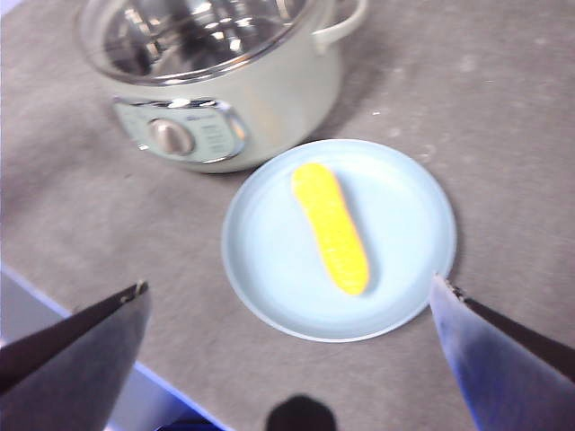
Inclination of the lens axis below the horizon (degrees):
57
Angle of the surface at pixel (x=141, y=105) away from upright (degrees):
17
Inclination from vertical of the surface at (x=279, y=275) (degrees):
88
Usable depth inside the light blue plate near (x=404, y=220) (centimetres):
1.9
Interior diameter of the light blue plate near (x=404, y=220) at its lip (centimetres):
19.1
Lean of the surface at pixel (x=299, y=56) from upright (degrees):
4
